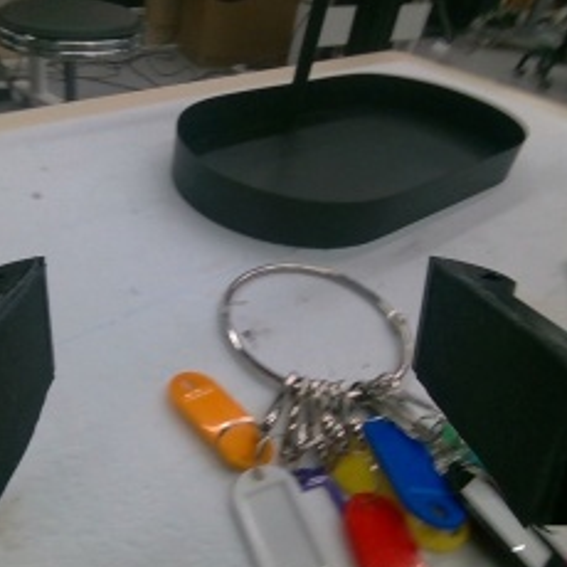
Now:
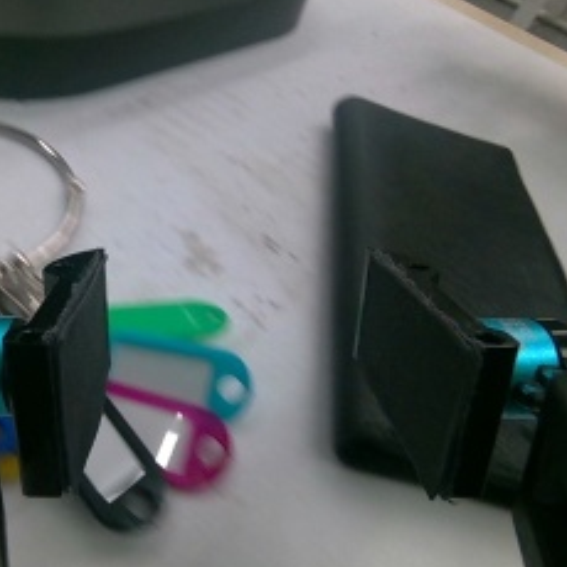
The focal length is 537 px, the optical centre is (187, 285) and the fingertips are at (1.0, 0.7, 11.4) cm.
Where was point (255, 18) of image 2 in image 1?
[480, 174]
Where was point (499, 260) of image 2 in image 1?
out of view
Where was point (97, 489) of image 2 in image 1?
[524, 563]
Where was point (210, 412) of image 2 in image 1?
out of view
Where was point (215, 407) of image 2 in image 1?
out of view
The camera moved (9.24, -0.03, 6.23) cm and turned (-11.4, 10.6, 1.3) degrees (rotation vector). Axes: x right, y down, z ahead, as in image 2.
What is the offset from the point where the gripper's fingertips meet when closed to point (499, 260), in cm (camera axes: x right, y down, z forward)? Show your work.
Match in image 1: out of view, so can't triangulate
Estimated depth ≈ 21.1 cm
Right of the camera = (x - centre x) · depth / focal length = (499 - 187) · 21.1 / 537 = 12.3 cm
Down from the camera = (y - centre y) · depth / focal length = (260 - 285) · 21.1 / 537 = -1.0 cm
Offset = (right, down, depth) - fingertips = (12.3, -1.0, 21.1) - (1.0, 0.7, 11.4) = (11.3, -1.7, 9.7) cm
If I closed now, would that point be between the fingertips? no
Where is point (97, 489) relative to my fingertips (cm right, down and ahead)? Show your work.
Match in image 1: (524, 563)
Lens distortion: small
With the camera's turn undone = (524, 563) rotated by (11.4, -10.6, -1.3) degrees = (385, 416)
Parallax in x = 385 - 97 = 288 px
Pixels from centre = 385 - 187 = 198 px
Depth = (focal length · move right - pixels from centre · move ahead) / parallax = (537 · 9.24 - 198 · 6.23) / 288 = (4961.88 - 1233.54) / 288 = 3728.34 / 288 = 12.9 cm
Right of the camera = (x - centre x) · depth / focal length = (97 - 187) · 12.9 / 537 = -2.2 cm
Down from the camera = (y - centre y) · depth / focal length = (489 - 285) · 12.9 / 537 = 4.9 cm
Offset = (right, down, depth) - fingertips = (-2.2, 4.9, 12.9) - (1.0, 0.7, 11.4) = (-3.2, 4.2, 1.5) cm
If I closed now, would that point be between the fingertips? no
